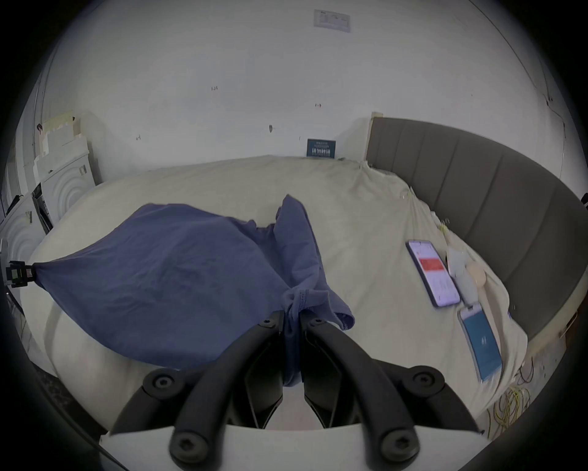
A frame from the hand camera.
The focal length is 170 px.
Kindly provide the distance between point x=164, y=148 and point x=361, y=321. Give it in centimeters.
137.8 cm
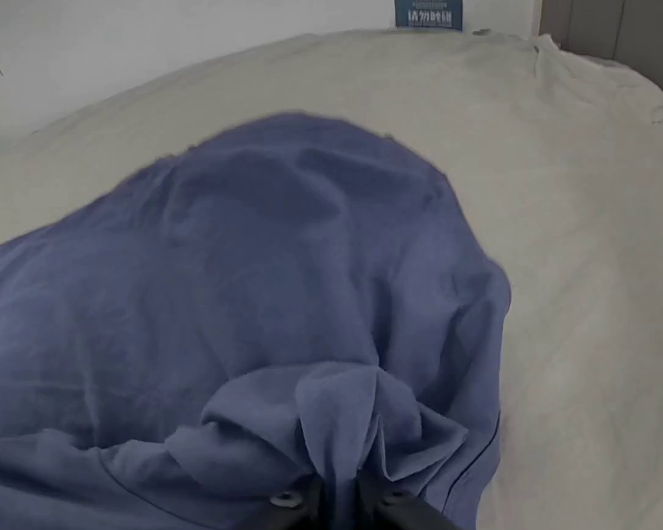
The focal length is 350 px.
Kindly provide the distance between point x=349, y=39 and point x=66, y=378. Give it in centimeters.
77.2 cm
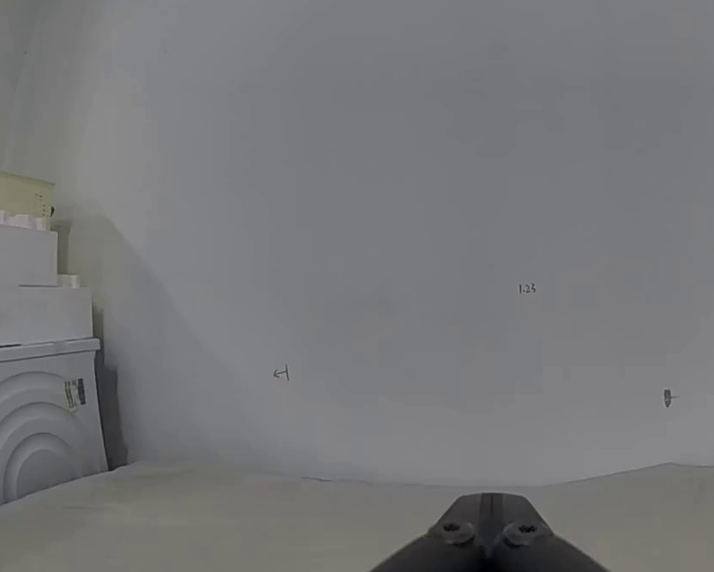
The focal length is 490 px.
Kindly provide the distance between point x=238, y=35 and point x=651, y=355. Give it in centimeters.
149.7 cm
